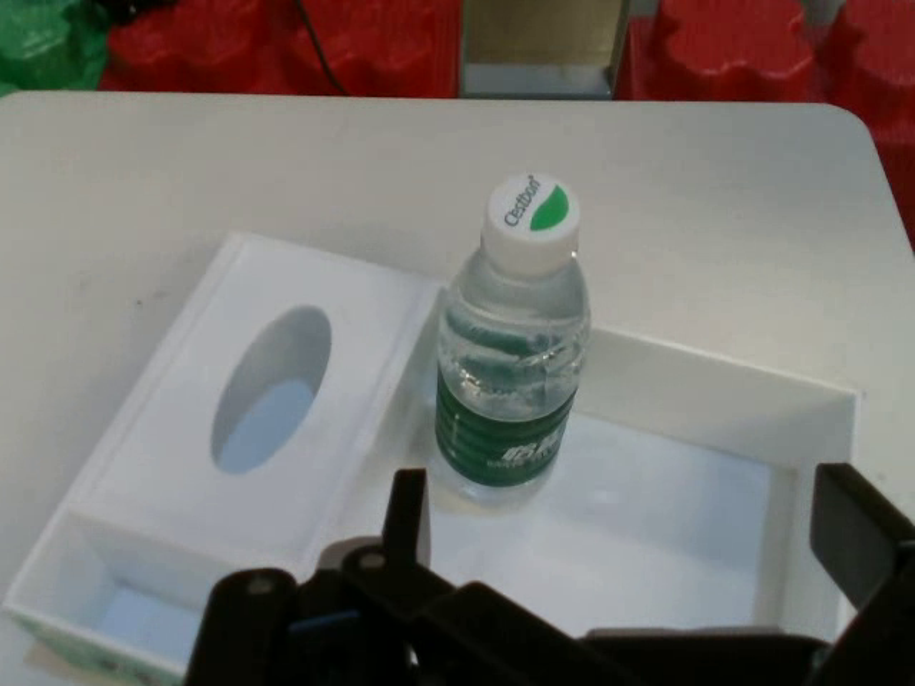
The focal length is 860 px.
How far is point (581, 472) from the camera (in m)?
0.44
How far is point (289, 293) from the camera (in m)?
0.40
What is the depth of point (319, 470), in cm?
35.3
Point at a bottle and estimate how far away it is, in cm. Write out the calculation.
Pixel: (516, 317)
Edge pixels: (439, 324), (583, 353)
Apparent span = sqrt((583 - 439)^2 + (353 - 324)^2) = 147 px
Real span ≈ 5.7 cm
Depth = focal length * real span / apparent span = 860 * 5.7 / 147 = 33.3 cm
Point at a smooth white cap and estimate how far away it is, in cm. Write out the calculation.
Pixel: (532, 210)
Edge pixels: (525, 276), (536, 173)
Apparent span = sqrt((536 - 525)^2 + (276 - 173)^2) = 104 px
Real span ≈ 3.5 cm
Depth = focal length * real span / apparent span = 860 * 3.5 / 104 = 28.9 cm
